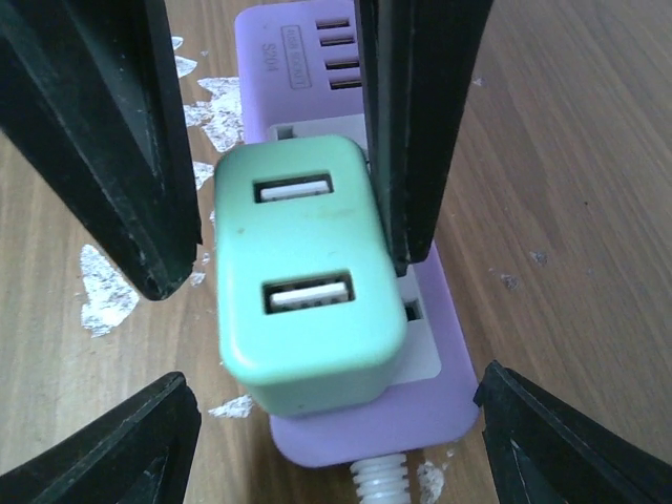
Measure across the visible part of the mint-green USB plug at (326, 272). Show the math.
Actual size ≈ 2.4 cm
Edges: (218, 286), (392, 264)
Size in pixels = sqrt((392 - 218)^2 + (286 - 264)^2) = 175 px
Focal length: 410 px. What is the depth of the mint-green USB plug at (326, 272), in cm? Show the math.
Depth = focal length * actual size / size in pixels = 410 * 2.4 / 175 = 5.6 cm
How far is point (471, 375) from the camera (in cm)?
9.1
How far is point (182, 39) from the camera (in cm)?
19.1
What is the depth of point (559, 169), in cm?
16.1
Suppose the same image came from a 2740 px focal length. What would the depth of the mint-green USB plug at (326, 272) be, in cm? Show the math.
Depth = focal length * actual size / size in pixels = 2740 * 2.4 / 175 = 37.6 cm
